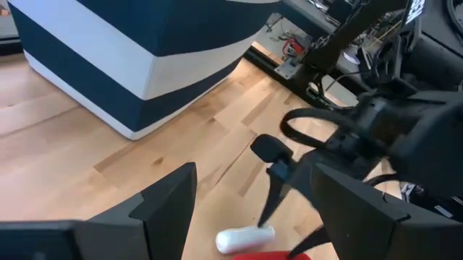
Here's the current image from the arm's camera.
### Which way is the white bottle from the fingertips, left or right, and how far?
Left 0.8 cm

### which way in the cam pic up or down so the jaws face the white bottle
Down

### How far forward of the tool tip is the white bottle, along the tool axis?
13.1 cm

